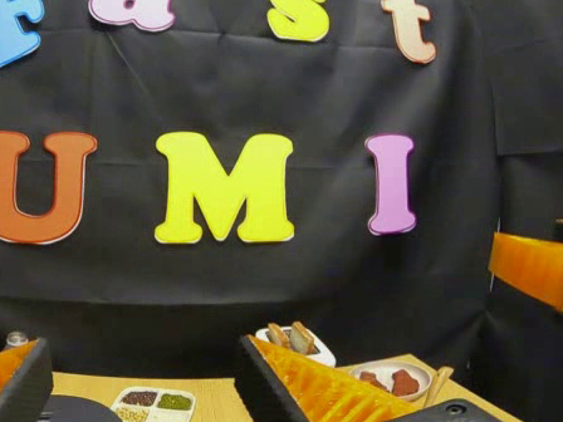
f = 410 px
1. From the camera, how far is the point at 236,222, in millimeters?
Estimated at 952 mm.
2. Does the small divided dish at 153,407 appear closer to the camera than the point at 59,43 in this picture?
Yes
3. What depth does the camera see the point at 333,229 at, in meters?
The point at 333,229 sits about 1.006 m away.
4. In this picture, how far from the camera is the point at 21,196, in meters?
Looks like 0.774 m.
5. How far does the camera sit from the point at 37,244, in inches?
Roughly 30.8 in.
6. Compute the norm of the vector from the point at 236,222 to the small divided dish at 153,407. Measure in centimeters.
It's about 51.0 cm.
